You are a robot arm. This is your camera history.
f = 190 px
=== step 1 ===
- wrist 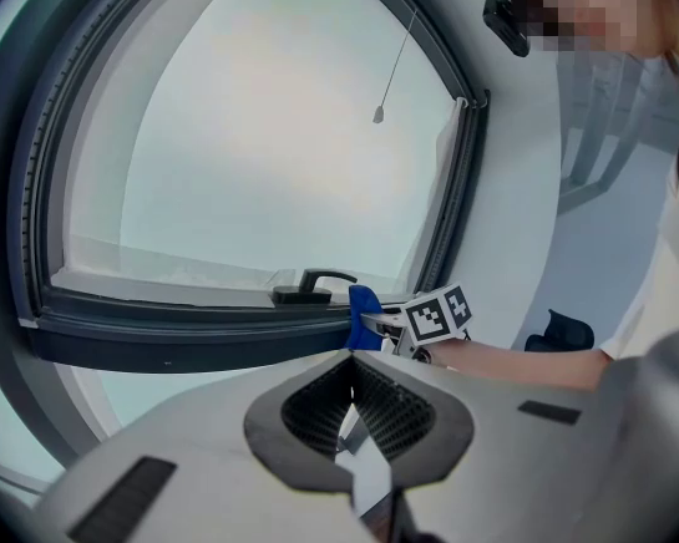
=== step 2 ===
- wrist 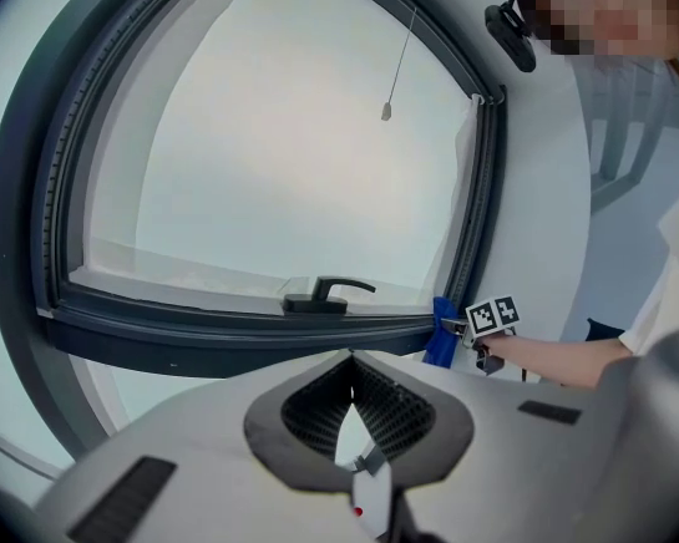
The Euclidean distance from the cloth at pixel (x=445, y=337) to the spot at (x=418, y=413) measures 19 inches.
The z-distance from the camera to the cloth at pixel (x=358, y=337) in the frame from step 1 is 15 inches.
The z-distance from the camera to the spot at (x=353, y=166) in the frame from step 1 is 13 inches.
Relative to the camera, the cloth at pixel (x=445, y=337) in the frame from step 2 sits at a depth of 18 inches.
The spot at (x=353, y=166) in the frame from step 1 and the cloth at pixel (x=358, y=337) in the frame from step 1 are 13 inches apart.
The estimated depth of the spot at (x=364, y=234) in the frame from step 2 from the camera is 14 inches.
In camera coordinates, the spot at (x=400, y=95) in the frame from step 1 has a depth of 12 inches.
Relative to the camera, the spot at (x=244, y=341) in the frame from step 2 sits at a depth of 9 inches.
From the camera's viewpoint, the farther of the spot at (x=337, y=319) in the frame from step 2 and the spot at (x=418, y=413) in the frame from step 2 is the spot at (x=337, y=319) in the frame from step 2.
